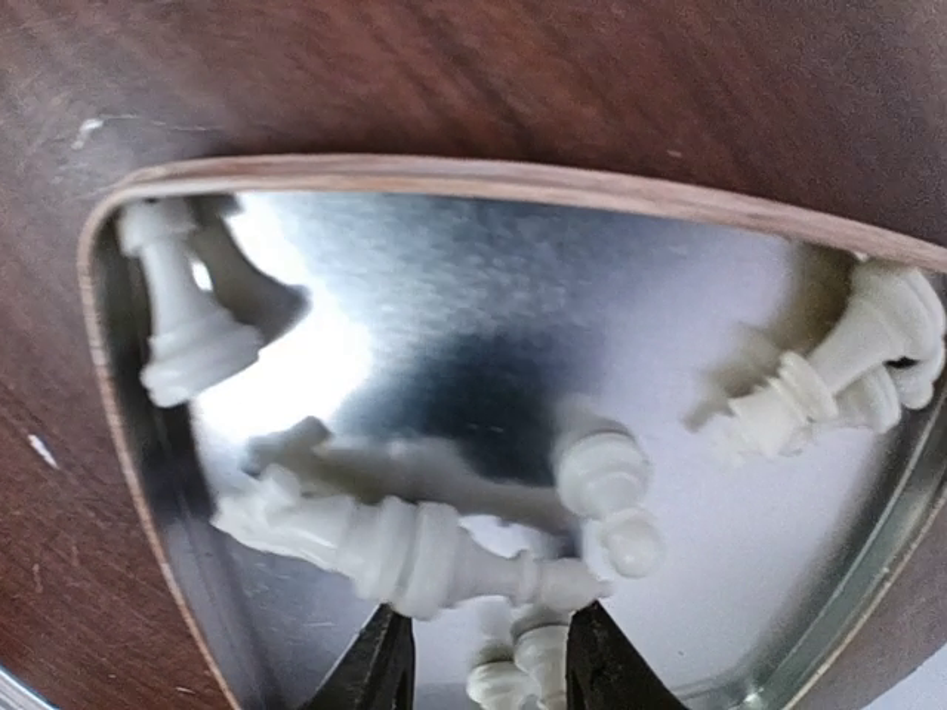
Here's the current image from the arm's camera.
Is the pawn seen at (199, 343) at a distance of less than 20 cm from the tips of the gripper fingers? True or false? true
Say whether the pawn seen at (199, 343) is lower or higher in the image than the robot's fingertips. higher
